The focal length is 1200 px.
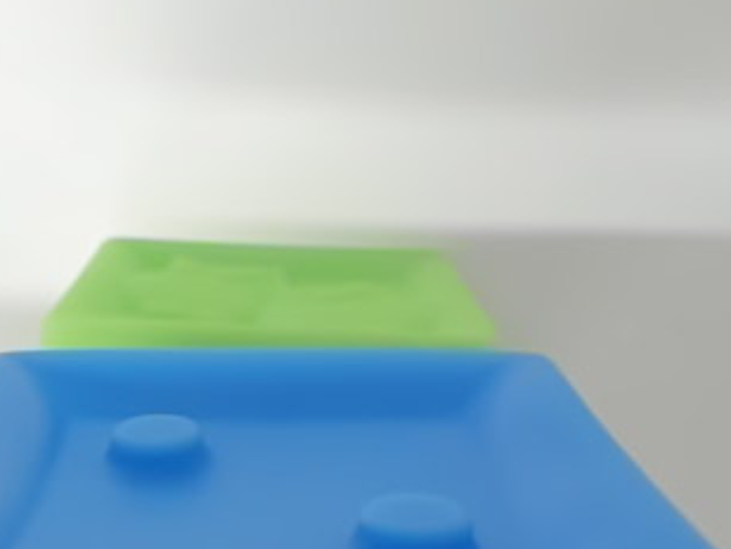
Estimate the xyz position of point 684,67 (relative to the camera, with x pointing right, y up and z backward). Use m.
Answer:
(0.047, 0.030, -0.185)

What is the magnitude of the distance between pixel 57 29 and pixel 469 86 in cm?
6.1

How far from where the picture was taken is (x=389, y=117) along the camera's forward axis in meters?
0.184

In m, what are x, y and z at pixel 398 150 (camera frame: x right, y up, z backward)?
(0.005, 0.019, -0.185)

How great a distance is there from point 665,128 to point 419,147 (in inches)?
1.45

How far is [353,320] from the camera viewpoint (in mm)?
148

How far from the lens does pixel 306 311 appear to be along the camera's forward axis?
0.151m

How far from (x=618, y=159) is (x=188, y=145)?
0.065 m

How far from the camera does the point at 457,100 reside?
0.184 m

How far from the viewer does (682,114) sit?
186mm

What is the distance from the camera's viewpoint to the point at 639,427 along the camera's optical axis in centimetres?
19.5

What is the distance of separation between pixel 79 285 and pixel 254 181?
0.124 feet

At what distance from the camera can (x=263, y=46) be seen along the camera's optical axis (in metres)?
0.181

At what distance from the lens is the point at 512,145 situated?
18.6 centimetres

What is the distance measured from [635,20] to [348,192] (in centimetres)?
4.8

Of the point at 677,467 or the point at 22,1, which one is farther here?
the point at 677,467

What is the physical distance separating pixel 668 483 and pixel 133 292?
96 millimetres

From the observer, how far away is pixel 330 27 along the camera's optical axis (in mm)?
181

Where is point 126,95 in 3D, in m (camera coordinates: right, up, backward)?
(-0.036, 0.027, -0.181)
